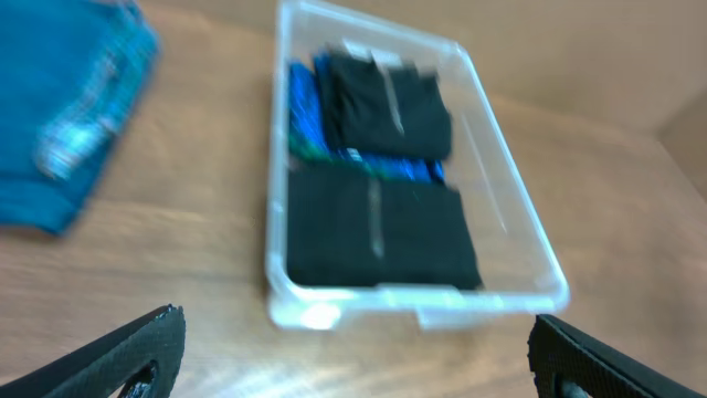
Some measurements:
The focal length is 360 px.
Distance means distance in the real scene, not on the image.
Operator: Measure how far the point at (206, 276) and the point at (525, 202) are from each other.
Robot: About 34.9 cm
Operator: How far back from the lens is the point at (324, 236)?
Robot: About 36.3 cm
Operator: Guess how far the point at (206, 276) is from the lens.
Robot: About 35.8 cm
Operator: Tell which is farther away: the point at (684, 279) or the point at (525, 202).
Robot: The point at (684, 279)
